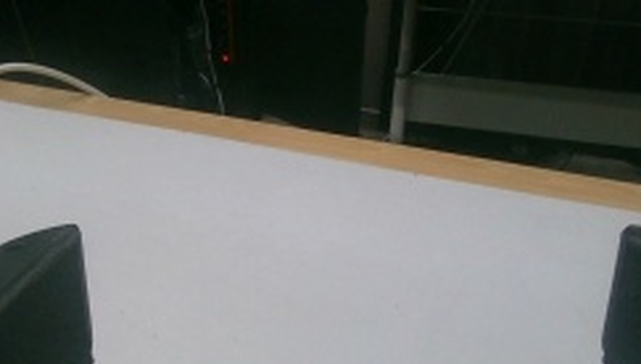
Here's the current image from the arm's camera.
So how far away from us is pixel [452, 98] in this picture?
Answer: roughly 178.1 centimeters
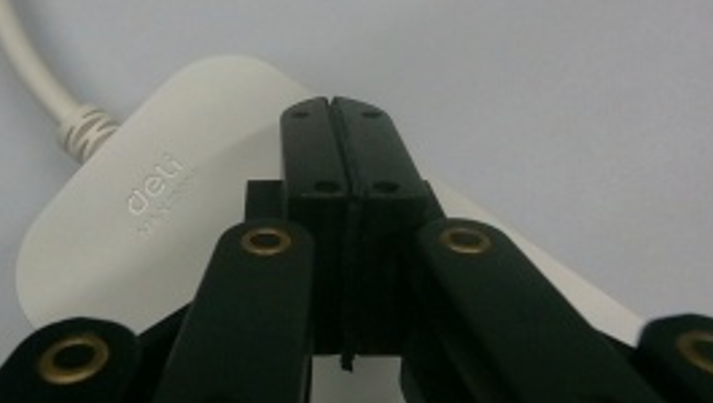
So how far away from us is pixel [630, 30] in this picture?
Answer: roughly 16.7 centimeters
